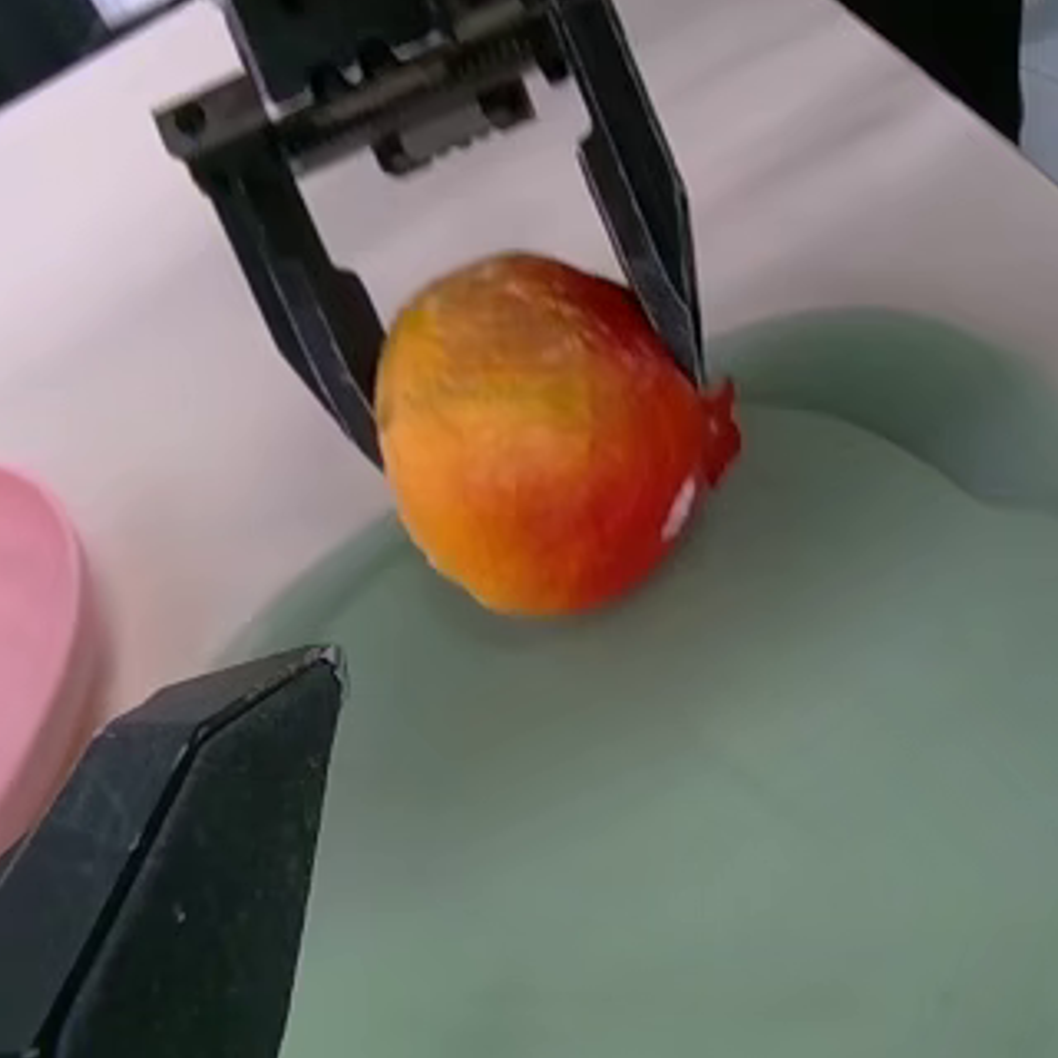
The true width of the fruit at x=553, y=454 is 6.7 centimeters.
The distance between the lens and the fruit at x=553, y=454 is 23.2 centimeters.
